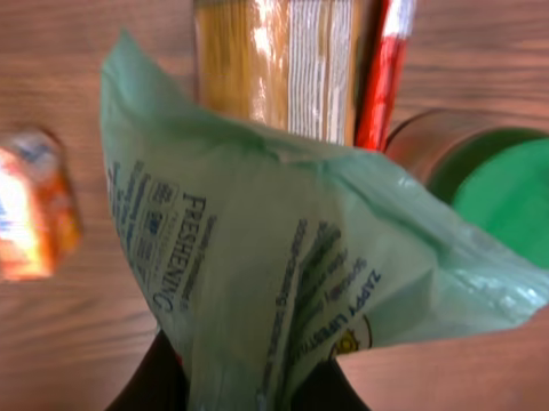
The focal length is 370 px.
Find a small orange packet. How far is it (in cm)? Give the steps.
Pixel: (13, 171)
Opposite edges: (5, 141), (45, 278)
Apparent span = √((45 − 5)² + (278 − 141)²) = 143 px
Real span ≈ 7.5 cm
Depth = focal length × real span / apparent span = 370 × 7.5 / 143 = 19.4 cm
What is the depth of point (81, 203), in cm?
24.4
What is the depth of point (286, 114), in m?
0.184
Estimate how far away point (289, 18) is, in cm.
16.8
